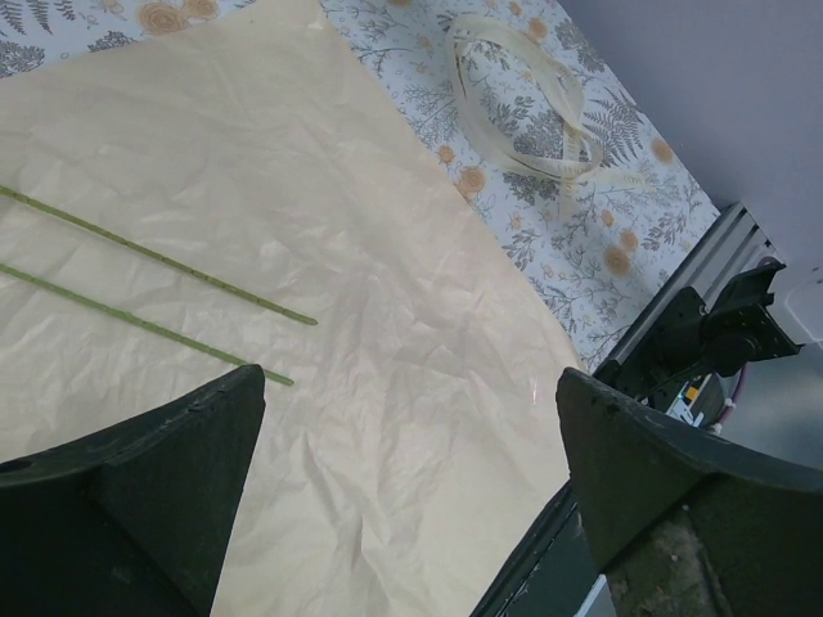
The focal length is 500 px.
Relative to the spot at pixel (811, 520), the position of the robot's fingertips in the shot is higher.
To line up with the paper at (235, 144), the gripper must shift left.
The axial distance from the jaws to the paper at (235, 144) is 0.31 meters.
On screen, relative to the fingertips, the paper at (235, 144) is higher.
